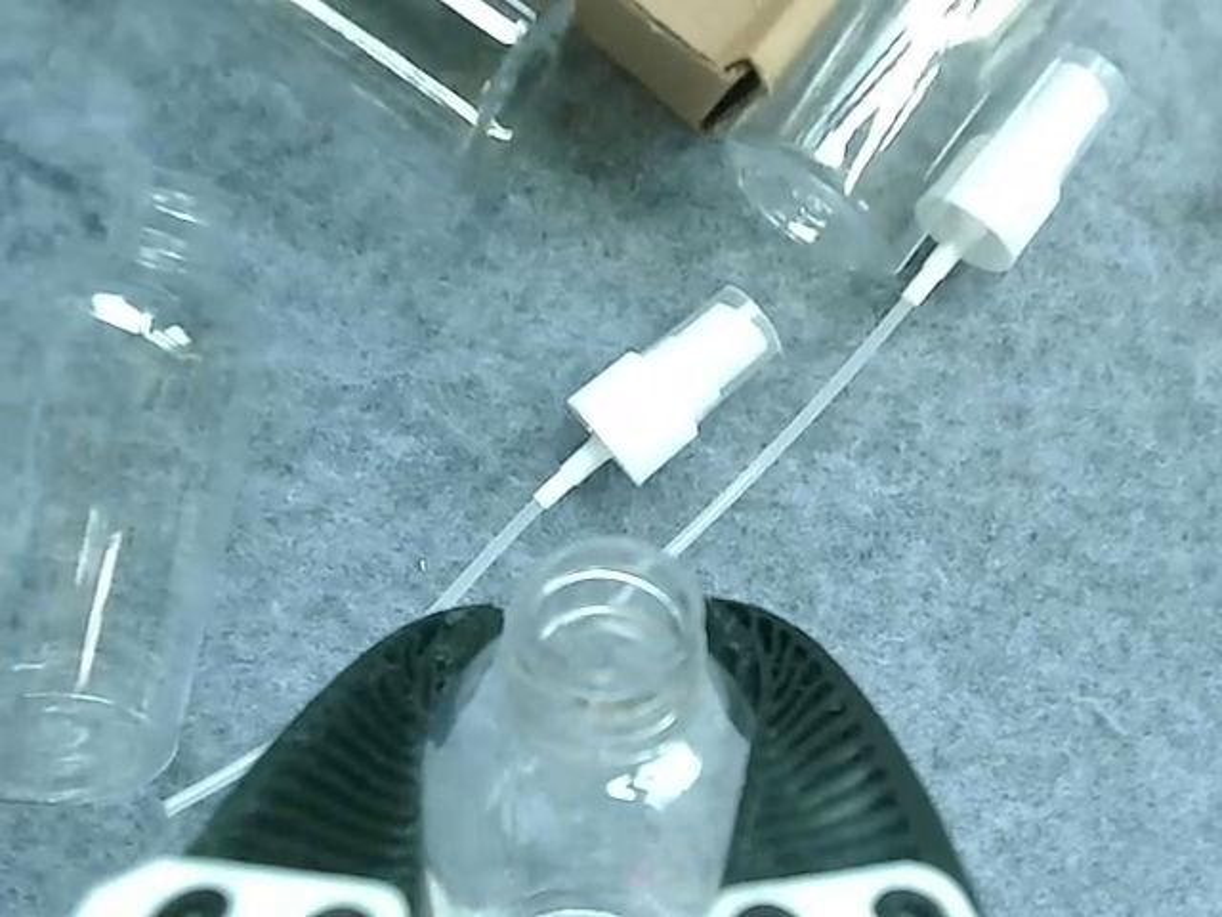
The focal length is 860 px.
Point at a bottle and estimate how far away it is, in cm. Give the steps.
Location: (121, 411)
Edges: (122, 220), (122, 797)
Span in the image = 797 - 220 = 577 px
True span: about 12.1 cm
Distance from the camera = focal length * true span / span in the image = 860 * 12.1 / 577 = 18.0 cm
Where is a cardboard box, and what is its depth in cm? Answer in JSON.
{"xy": [707, 56], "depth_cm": 13.7}
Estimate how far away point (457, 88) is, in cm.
15.7
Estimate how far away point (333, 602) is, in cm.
18.5
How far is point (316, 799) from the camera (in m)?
0.083
